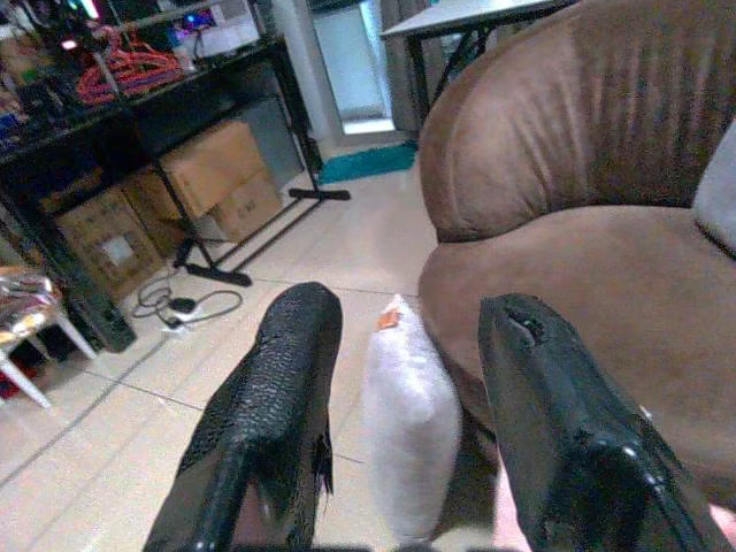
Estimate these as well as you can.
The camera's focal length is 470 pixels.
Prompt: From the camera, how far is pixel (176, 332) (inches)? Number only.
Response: 61.5

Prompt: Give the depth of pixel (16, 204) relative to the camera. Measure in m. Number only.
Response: 1.277

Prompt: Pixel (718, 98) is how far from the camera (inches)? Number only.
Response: 29.4

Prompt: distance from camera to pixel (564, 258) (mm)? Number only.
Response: 762

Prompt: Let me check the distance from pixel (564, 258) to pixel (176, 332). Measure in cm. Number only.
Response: 128.5

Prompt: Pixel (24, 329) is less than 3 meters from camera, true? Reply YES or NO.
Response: YES.

